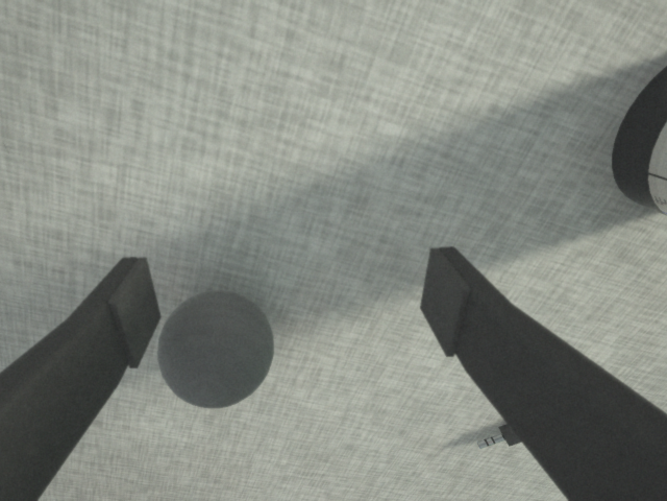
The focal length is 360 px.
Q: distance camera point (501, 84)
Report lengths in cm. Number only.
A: 12.4
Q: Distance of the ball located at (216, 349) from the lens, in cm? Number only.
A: 11.4
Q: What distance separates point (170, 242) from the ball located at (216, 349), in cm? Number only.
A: 4.8
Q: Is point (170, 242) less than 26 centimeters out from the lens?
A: yes
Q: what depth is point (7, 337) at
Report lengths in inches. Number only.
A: 5.7
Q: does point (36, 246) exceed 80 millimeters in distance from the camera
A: yes
